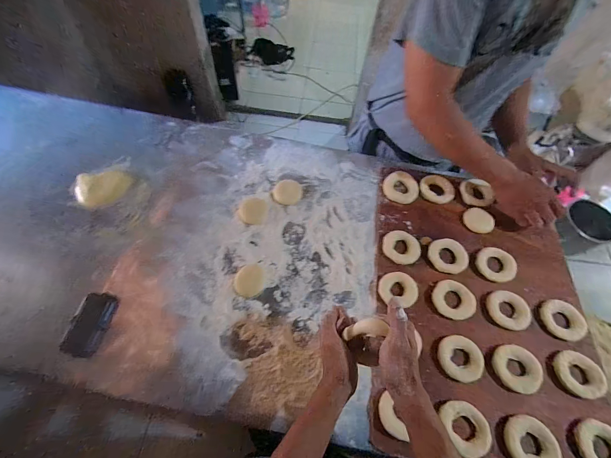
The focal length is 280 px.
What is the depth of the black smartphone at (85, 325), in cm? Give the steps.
Edges: (105, 293), (74, 357)
Physical span parallel to the image plane ≈ 12.6 cm
Span in pixels = √((105 - 74)² + (357 - 293)²) = 71 px
Distance = focal length · physical span / span in pixels = 280 · 12.6 / 71 = 49.7 cm
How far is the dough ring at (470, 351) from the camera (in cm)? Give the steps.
Edges: (461, 335), (461, 382)
Physical span parallel to the image plane ≈ 8.3 cm
Span in pixels = 382 - 335 = 47 px
Distance = focal length · physical span / span in pixels = 280 · 8.3 / 47 = 49.4 cm
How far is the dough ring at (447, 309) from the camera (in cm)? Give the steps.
Edges: (431, 299), (476, 299)
Physical span parallel to the image plane ≈ 8.7 cm
Span in pixels = 476 - 431 = 45 px
Distance = focal length · physical span / span in pixels = 280 · 8.7 / 45 = 54.1 cm
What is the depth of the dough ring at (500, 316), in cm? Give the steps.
Edges: (487, 310), (530, 310)
Physical span parallel to the image plane ≈ 8.4 cm
Span in pixels = 530 - 487 = 43 px
Distance = focal length · physical span / span in pixels = 280 · 8.4 / 43 = 54.7 cm
